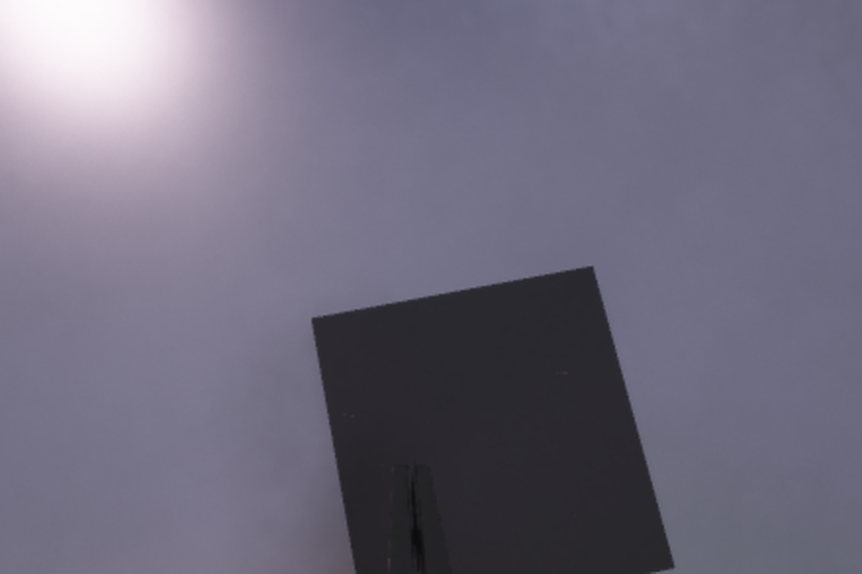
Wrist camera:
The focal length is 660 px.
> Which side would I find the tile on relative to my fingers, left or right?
right
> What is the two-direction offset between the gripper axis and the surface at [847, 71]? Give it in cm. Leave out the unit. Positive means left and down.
-16.3, -6.6
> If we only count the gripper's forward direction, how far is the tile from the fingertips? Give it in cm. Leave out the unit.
3.9
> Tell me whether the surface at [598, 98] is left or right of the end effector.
right
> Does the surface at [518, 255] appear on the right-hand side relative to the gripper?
Yes
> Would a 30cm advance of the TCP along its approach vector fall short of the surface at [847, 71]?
No
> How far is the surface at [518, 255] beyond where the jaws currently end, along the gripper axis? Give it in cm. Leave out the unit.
8.2
